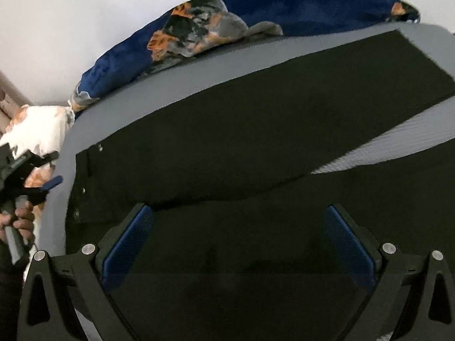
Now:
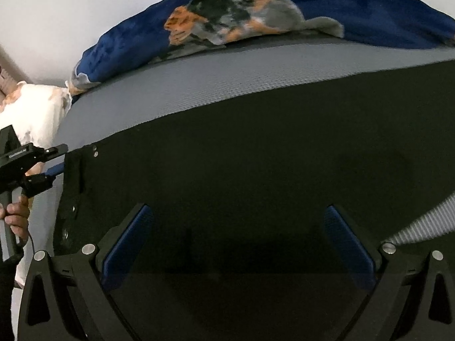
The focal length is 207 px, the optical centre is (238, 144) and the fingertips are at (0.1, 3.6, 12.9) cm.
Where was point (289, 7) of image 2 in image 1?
[235, 20]
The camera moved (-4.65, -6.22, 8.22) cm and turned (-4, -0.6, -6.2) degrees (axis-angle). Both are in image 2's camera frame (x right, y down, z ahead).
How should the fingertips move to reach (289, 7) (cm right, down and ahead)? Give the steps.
Match in image 1: (235, 20)
Lens distortion: too large to triangulate
Depth ≈ 23.7 cm
Right of the camera ≈ 7.2 cm
Down from the camera ≈ -19.3 cm
Offset = (right, down, depth) − fingertips = (7.2, -19.3, 23.7) − (0.1, 3.6, 12.9) = (7.1, -22.9, 10.8) cm
Between the fingers? no
